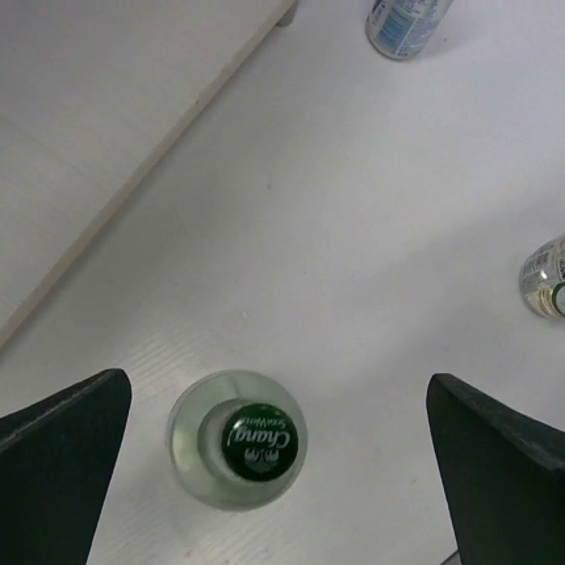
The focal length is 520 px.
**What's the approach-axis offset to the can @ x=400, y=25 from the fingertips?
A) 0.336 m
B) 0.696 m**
A

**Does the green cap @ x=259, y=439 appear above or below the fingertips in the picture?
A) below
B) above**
A

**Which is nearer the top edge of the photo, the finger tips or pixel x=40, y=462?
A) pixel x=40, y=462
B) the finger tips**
B

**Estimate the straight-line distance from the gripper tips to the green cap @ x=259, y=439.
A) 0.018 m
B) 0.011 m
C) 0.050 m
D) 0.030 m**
D

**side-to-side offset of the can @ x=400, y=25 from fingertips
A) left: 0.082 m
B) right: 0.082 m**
B

